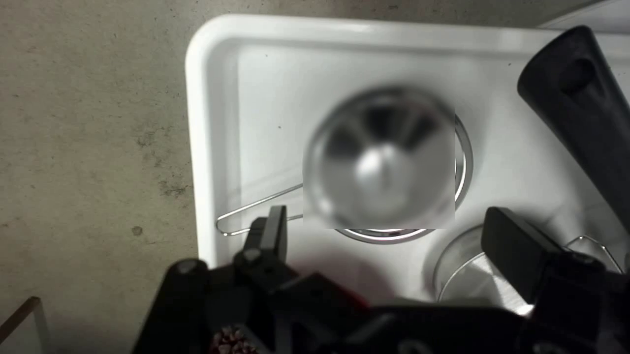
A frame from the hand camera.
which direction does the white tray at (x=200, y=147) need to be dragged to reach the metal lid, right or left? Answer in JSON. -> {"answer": "right"}
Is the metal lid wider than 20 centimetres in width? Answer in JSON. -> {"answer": false}
